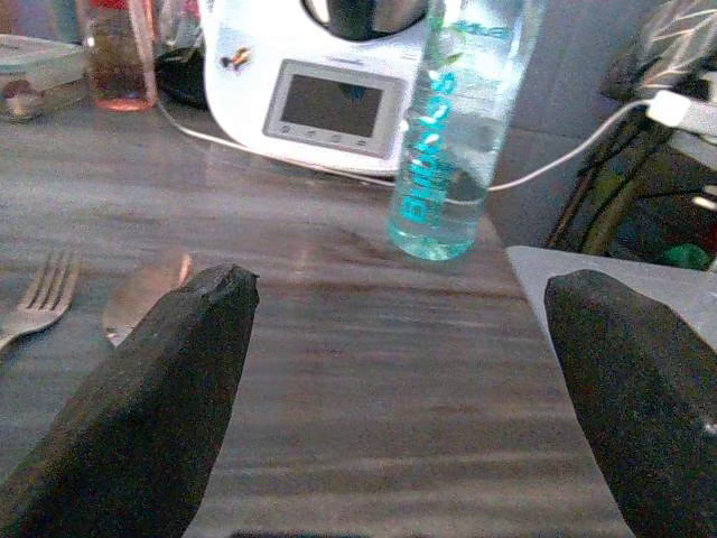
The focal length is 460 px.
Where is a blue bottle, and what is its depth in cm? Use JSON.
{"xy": [482, 39], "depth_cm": 25.6}
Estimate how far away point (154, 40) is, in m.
0.56
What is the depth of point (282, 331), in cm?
25.2
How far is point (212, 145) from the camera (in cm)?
49.3
